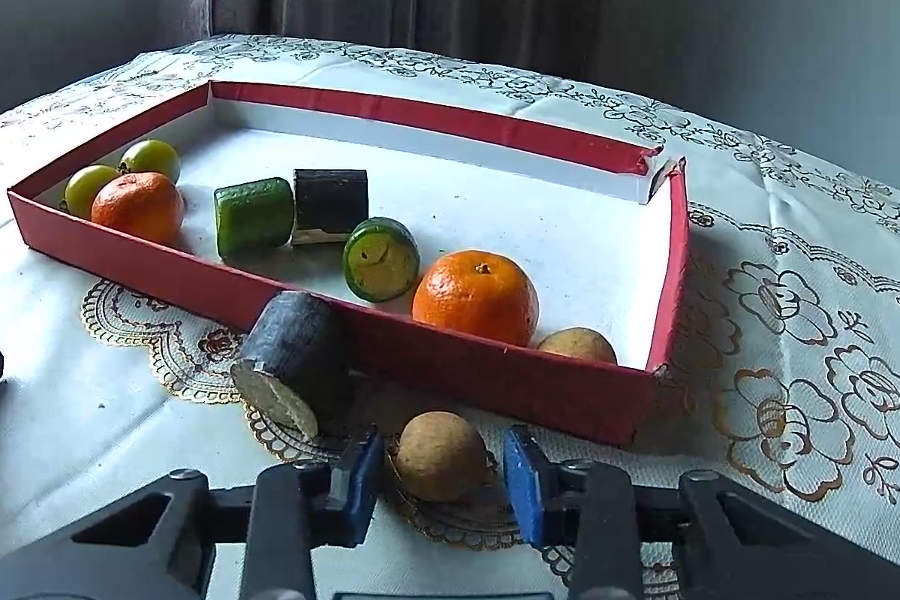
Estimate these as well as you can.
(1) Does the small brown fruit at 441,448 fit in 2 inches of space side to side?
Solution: Yes
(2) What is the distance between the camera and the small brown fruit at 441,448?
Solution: 5.8 inches
